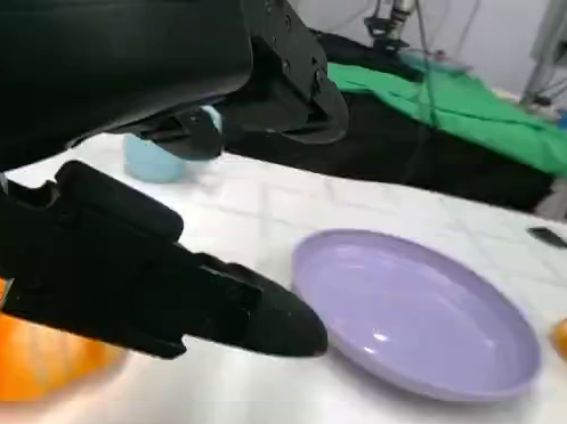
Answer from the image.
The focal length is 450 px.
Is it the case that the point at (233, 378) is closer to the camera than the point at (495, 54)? yes
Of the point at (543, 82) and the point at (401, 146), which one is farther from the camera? the point at (543, 82)
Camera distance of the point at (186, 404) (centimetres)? 24.7 cm
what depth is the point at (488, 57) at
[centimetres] 209.2 cm
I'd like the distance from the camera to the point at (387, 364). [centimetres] 28.8 cm
